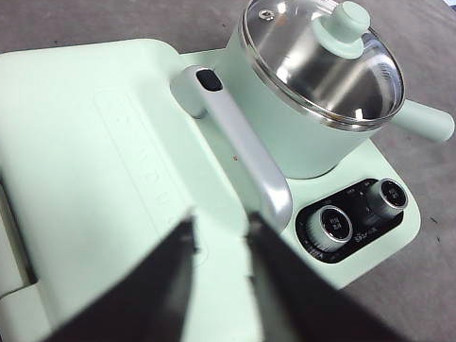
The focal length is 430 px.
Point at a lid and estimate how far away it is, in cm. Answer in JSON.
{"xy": [312, 45], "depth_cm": 34.5}
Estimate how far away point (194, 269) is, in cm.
26.6
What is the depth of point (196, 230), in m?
0.28
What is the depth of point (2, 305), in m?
0.23
